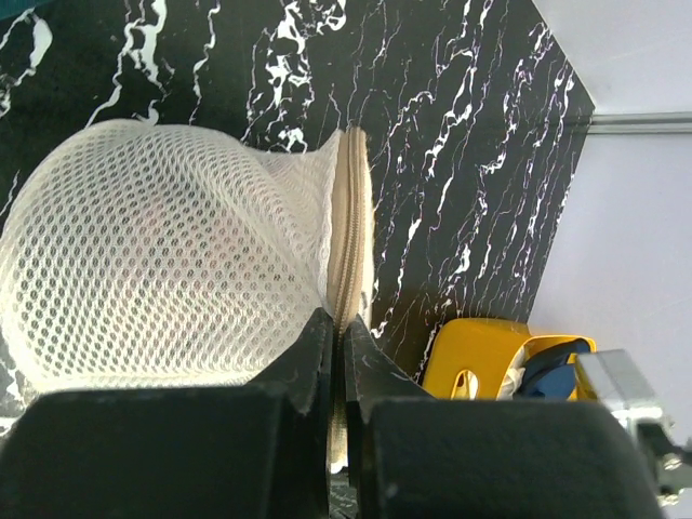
Compared with the point at (351, 273), the point at (137, 249) is farther from the lens by 6.6 cm.
From where the picture was taken, the point at (555, 237) is about 76.1 cm away.
The camera depth at the point at (268, 503) is 3.4 cm.
In the comparison between the point at (489, 35) and the point at (489, 279), the closer to the camera is the point at (489, 35).
Between the point at (351, 273) and the point at (489, 35), the distance is 49.9 cm.
The point at (268, 503) and the point at (555, 237) sit about 82.4 cm from each other.
Straight-line distance, the point at (137, 249) to the point at (489, 279): 53.7 cm.
The point at (222, 68) is at a depth of 31.1 cm.
